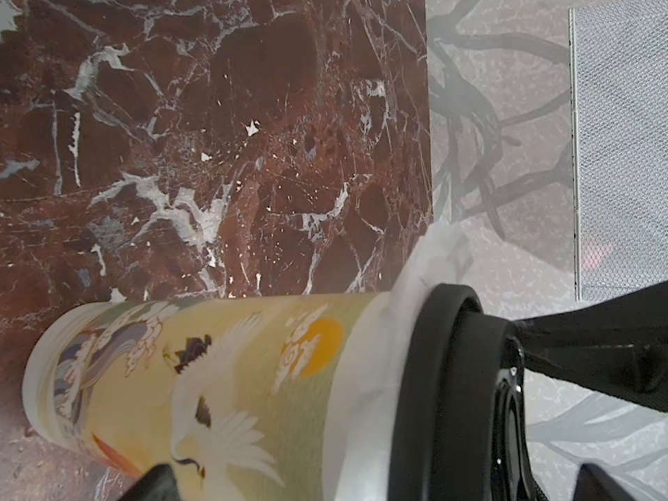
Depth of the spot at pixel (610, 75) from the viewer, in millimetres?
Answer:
~563 mm
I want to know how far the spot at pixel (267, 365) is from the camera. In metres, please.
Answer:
~0.142 m
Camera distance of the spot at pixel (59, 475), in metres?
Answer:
~0.223 m
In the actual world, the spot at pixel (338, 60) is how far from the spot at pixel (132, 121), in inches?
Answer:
~9.5 in
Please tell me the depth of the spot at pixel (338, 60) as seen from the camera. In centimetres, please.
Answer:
~43.7 cm
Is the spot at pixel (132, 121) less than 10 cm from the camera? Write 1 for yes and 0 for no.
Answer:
0
